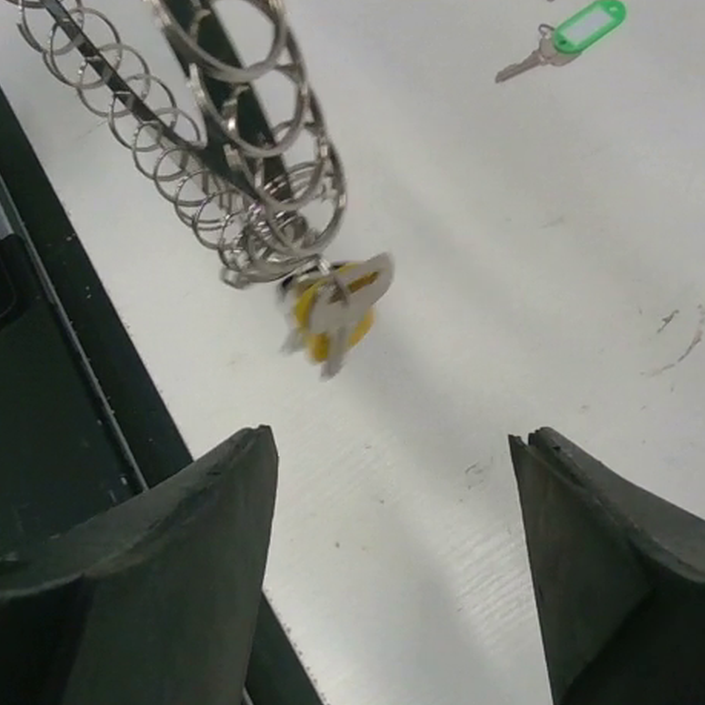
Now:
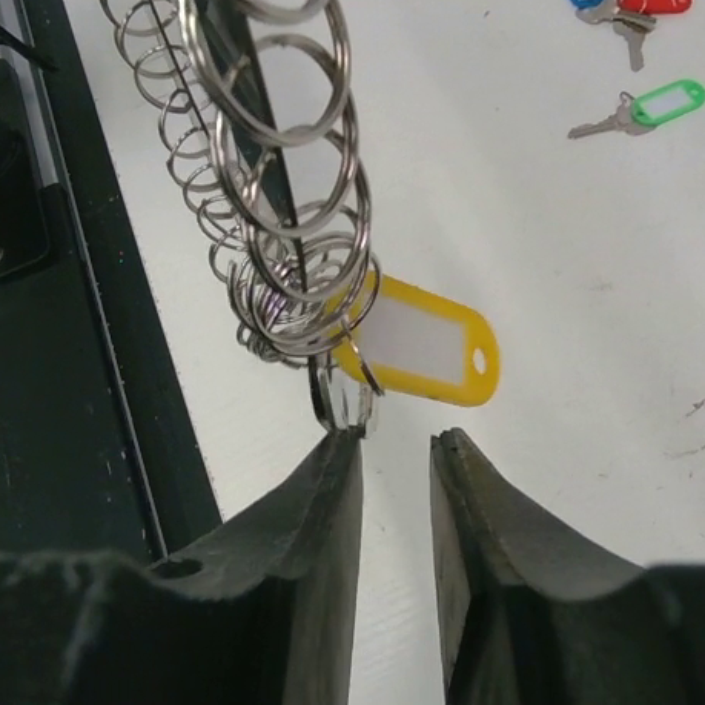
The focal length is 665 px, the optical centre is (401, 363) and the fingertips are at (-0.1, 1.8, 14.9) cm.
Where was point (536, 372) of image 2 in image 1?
[506, 316]
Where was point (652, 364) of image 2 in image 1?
[616, 288]
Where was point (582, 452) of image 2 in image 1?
[562, 387]
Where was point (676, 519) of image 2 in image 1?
[664, 434]
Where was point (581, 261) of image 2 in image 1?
[530, 201]
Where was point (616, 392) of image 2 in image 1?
[585, 322]
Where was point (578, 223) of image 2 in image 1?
[521, 164]
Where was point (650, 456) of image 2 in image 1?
[628, 379]
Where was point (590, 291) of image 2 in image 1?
[546, 227]
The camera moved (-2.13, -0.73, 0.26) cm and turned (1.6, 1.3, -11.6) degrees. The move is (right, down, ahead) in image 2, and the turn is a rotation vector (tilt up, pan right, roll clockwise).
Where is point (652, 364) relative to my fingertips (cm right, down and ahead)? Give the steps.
Same point in image 1: (616, 288)
Lens distortion: small
Without the rotation = (616, 288) rotated by (-1.6, -1.3, 11.6) degrees = (608, 350)
Parallax in x = 608 - 652 = -44 px
Pixels from centre = 608 - 401 = 207 px
Depth = (focal length * move right - pixels from centre * move ahead) / parallax = (665 * (-2.13) - 207 * 0.26) / (-44) = (-1416.45 - 53.82) / (-44) = -1470.27 / (-44) = 33.4 cm
Right of the camera = (x - centre x) * depth / focal length = (652 - 401) * 33.4 / 665 = 12.6 cm
Down from the camera = (y - centre y) * depth / focal length = (364 - 363) * 33.4 / 665 = 0.1 cm
Offset = (right, down, depth) - fingertips = (12.6, 0.1, 33.4) - (-0.1, 1.8, 14.9) = (12.7, -1.7, 18.5) cm
Between the fingers? no
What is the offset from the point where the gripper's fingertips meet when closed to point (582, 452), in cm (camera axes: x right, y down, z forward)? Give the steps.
Same point in image 1: (562, 387)
Lens distortion: small
Without the rotation = (562, 387) rotated by (-1.6, -1.3, 11.6) degrees = (537, 436)
Parallax in x = 537 - 582 = -45 px
Pixels from centre = 537 - 401 = 136 px
Depth = (focal length * move right - pixels from centre * move ahead) / parallax = (665 * (-2.13) - 136 * 0.26) / (-45) = (-1416.45 - 35.36) / (-45) = -1451.81 / (-45) = 32.3 cm
Right of the camera = (x - centre x) * depth / focal length = (582 - 401) * 32.3 / 665 = 8.8 cm
Down from the camera = (y - centre y) * depth / focal length = (452 - 363) * 32.3 / 665 = 4.3 cm
Offset = (right, down, depth) - fingertips = (8.8, 4.3, 32.3) - (-0.1, 1.8, 14.9) = (8.9, 2.5, 17.4) cm
Between the fingers? no
